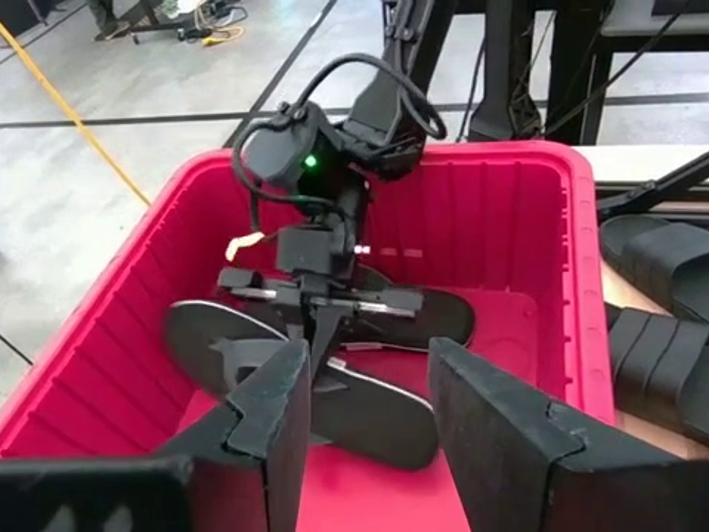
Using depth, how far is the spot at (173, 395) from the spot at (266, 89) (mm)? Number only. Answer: 2762
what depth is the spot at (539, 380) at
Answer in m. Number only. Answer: 0.487
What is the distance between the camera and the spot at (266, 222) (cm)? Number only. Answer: 59.5
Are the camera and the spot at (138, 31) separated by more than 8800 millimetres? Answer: no
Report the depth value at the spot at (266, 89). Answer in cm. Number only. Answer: 296.6
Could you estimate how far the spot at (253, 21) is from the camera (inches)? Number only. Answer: 150.3
